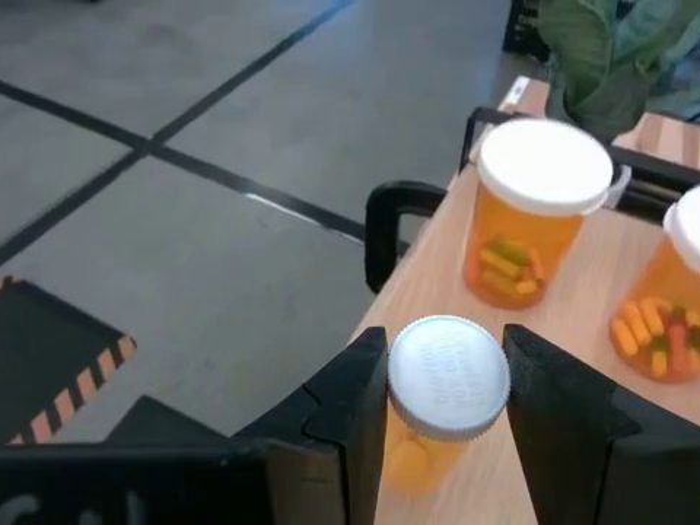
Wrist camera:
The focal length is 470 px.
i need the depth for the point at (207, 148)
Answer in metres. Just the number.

1.90

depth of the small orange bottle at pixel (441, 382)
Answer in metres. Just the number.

0.09

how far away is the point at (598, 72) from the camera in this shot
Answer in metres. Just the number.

0.28

